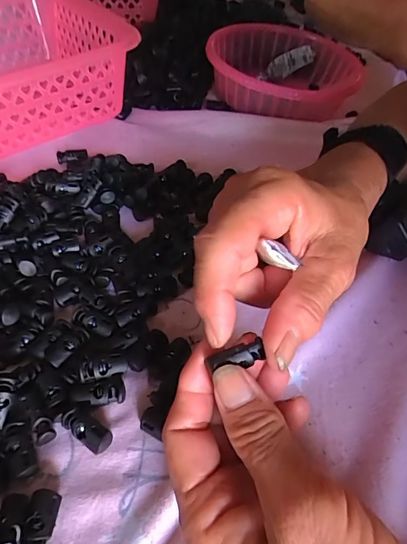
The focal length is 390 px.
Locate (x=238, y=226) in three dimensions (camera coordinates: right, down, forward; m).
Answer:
(0.015, -0.019, 0.166)

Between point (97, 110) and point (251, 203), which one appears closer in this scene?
point (251, 203)

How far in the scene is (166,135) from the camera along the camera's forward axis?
0.395m

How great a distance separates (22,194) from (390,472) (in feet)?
0.984

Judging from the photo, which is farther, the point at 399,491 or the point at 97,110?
the point at 97,110

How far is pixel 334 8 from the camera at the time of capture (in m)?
0.574

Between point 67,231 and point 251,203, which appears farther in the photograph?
point 67,231

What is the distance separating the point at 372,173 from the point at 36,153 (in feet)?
0.940

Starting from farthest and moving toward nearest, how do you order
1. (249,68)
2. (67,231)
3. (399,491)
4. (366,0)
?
(366,0) > (249,68) > (67,231) > (399,491)

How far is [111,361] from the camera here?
8.94 inches

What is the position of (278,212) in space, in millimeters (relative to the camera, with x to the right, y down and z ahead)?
(33, -27, 174)

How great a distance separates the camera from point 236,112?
1.335ft

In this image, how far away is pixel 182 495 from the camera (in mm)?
157

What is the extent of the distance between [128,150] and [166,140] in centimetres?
4.1

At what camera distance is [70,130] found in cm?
36.5

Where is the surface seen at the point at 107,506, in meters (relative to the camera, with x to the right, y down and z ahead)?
(-0.046, 0.113, 0.188)

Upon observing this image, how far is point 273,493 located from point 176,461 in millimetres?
45

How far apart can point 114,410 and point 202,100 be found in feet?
1.127

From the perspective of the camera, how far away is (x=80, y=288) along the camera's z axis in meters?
0.263

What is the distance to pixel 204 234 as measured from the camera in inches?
6.56

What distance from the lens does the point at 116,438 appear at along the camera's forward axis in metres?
0.209

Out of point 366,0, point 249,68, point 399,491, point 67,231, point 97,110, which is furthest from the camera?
point 366,0

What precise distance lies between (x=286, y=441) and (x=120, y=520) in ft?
0.311
